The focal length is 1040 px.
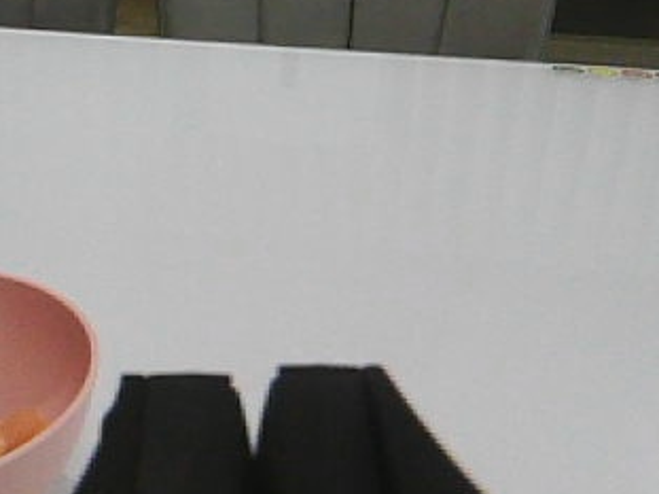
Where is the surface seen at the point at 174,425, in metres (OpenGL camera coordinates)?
(-0.015, -0.018, -0.105)

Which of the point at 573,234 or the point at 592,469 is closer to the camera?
the point at 592,469

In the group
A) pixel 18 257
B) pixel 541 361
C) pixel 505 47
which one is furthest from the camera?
pixel 505 47

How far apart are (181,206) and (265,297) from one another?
112mm

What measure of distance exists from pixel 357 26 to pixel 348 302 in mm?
841

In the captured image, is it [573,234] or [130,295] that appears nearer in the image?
[130,295]

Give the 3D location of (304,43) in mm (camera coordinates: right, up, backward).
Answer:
(-31, 256, -1303)

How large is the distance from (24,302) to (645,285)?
1.063 feet

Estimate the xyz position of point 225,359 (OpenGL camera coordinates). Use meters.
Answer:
(-0.046, -0.050, -0.468)

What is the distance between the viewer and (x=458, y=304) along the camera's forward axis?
20.75 inches

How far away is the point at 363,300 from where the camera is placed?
1.718 ft

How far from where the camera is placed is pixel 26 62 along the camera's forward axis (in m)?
0.814

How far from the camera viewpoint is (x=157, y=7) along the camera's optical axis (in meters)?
1.214

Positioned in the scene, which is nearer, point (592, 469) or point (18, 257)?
point (592, 469)

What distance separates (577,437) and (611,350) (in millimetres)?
74

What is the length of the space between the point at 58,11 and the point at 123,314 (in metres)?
0.874

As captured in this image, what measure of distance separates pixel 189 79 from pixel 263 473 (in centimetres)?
72.4

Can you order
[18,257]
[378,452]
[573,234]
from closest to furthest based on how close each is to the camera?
[378,452] → [18,257] → [573,234]

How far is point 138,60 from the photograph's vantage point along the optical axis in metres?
0.838

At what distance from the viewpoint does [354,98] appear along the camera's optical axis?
78.7 cm

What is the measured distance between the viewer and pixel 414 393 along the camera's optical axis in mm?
457

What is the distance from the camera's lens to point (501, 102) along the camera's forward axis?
2.613 ft

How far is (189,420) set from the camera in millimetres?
105
